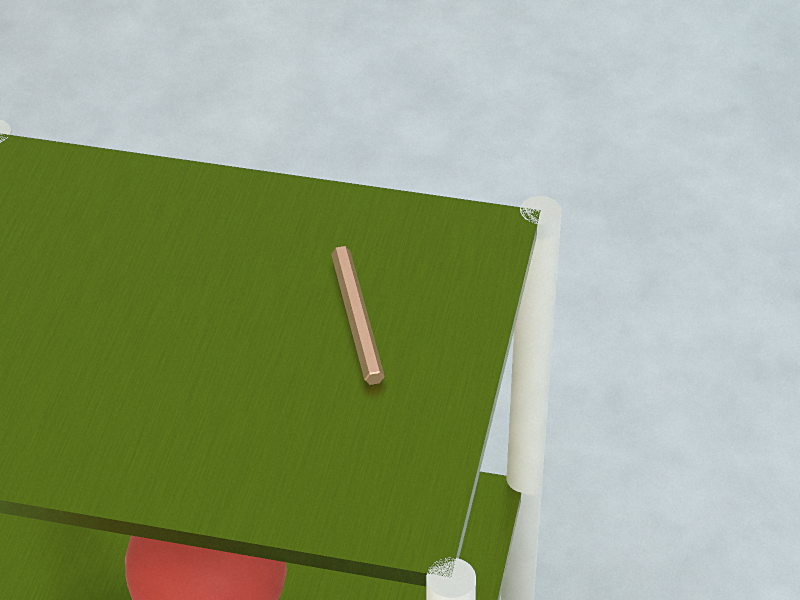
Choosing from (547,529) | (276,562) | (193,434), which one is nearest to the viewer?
(193,434)

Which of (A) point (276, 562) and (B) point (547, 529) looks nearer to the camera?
(A) point (276, 562)

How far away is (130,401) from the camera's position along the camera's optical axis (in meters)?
0.878

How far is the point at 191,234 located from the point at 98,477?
0.154m

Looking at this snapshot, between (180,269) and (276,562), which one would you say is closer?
(180,269)

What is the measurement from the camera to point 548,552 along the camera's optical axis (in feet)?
4.410

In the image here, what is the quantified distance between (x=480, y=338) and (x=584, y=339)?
589 mm

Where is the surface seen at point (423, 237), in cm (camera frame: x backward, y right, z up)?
(-95.0, 1.1, 3.0)

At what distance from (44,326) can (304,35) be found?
87.2 centimetres

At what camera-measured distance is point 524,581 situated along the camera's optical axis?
116.5 cm

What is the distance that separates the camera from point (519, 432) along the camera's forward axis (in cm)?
106.9

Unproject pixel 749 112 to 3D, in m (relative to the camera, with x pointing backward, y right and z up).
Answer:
(-1.665, 0.296, 0.159)

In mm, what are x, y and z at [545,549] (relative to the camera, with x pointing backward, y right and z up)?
(-1346, 100, -171)

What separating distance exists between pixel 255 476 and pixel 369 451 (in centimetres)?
5.1

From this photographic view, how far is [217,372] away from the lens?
889 mm

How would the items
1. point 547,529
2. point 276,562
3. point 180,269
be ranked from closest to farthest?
1. point 180,269
2. point 276,562
3. point 547,529

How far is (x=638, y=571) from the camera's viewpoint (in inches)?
52.46

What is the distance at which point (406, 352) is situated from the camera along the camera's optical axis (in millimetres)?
897

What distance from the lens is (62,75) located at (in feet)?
5.597

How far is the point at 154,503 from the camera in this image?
2.747 ft

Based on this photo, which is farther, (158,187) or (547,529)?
(547,529)

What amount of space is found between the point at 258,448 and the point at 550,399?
23.94 inches

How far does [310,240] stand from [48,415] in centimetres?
15.8
